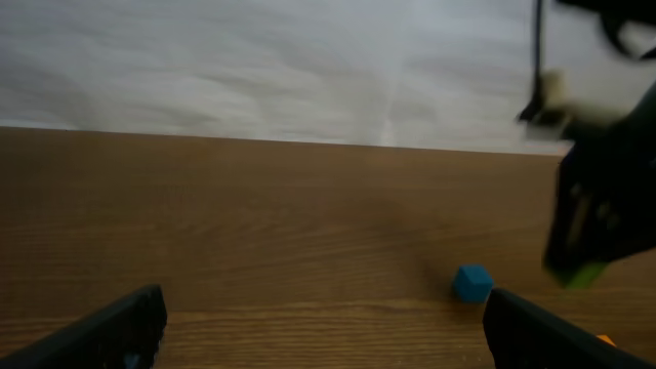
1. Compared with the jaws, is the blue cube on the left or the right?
right
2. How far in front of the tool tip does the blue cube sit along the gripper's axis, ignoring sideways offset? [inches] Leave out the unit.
7.5
